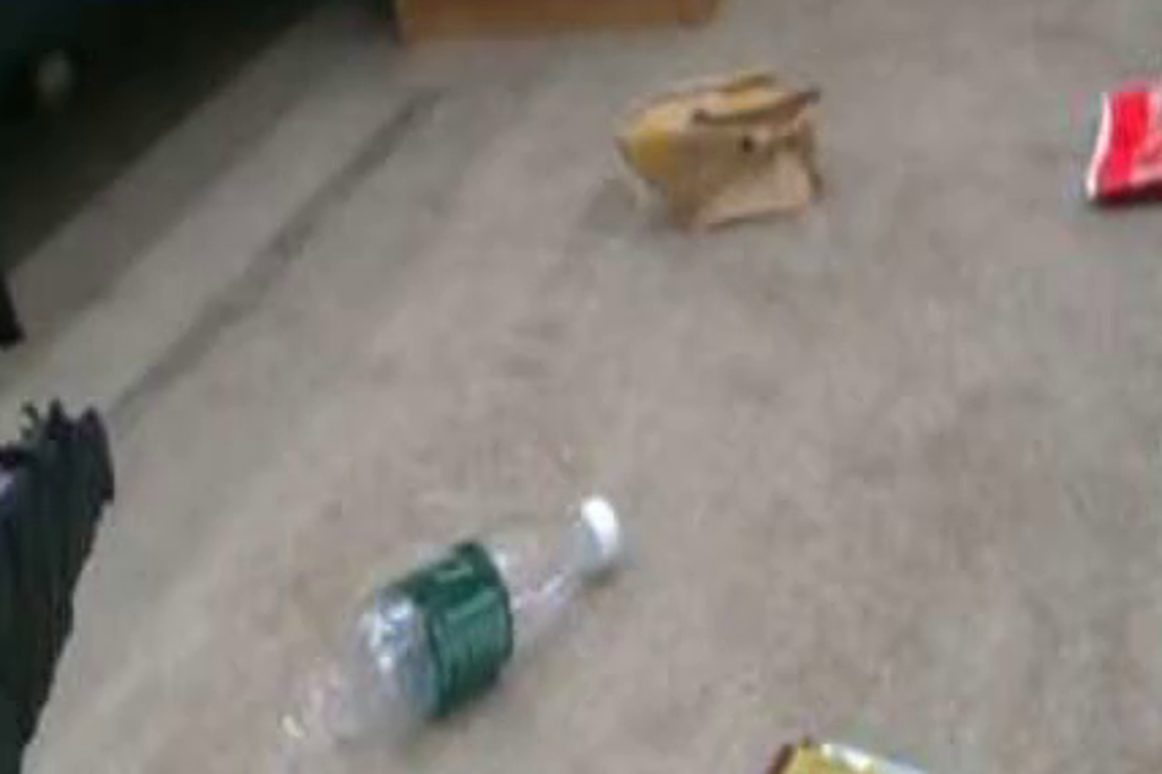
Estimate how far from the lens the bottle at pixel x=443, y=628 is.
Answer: Around 74.2 centimeters.
